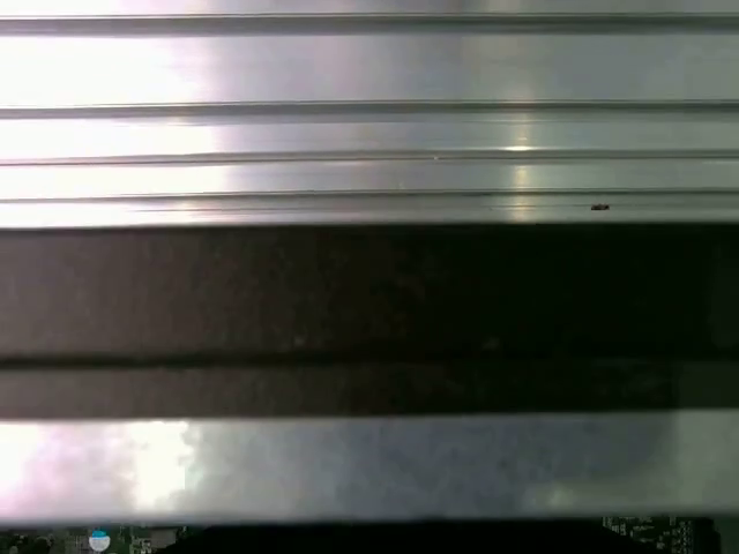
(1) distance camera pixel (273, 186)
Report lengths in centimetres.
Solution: 20.6 centimetres
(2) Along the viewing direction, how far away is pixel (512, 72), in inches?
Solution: 8.1 inches
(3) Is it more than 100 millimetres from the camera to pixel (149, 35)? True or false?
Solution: true
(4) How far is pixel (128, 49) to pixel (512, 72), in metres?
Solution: 0.171 metres
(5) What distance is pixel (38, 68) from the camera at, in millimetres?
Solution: 199 millimetres
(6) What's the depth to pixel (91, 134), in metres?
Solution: 0.205 metres
